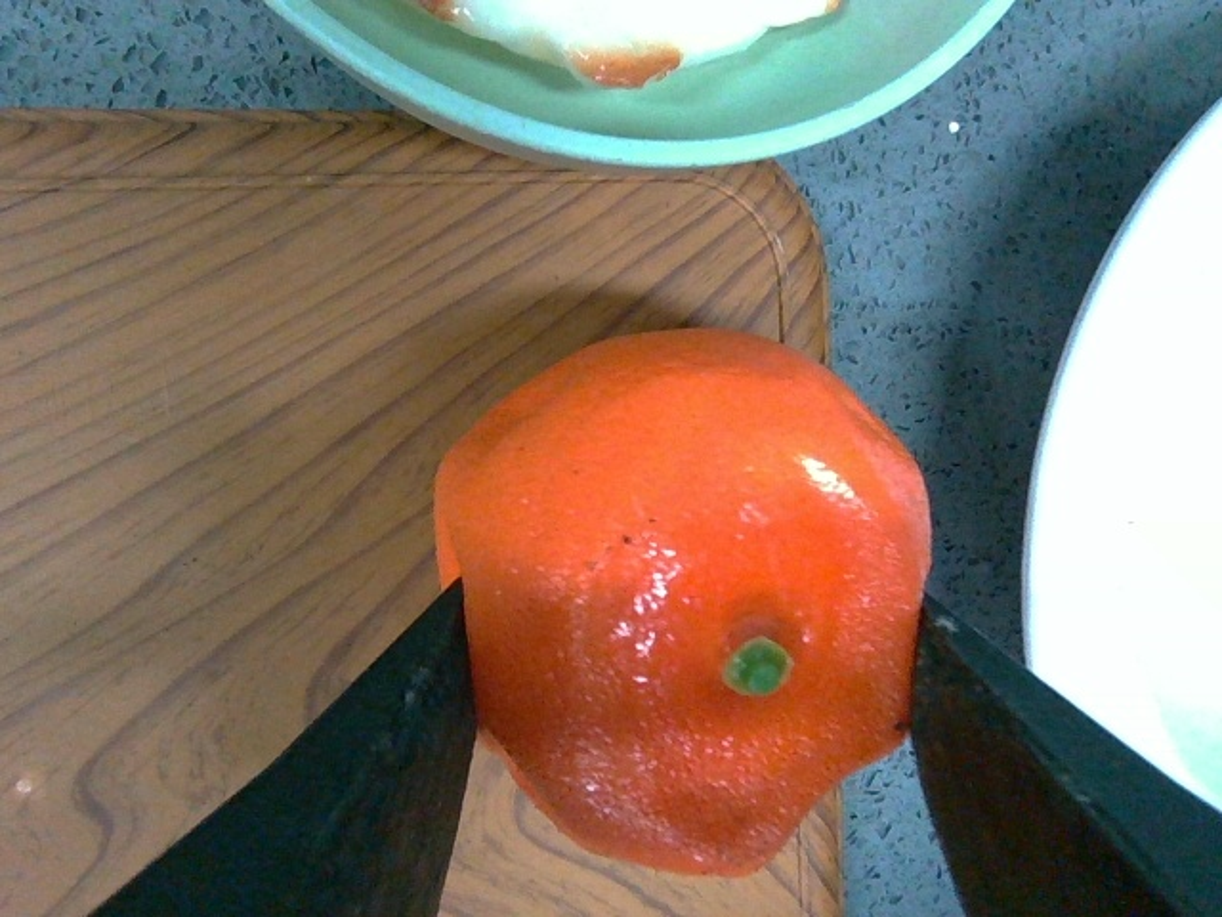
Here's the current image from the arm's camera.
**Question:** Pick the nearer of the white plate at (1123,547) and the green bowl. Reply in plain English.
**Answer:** That's the green bowl.

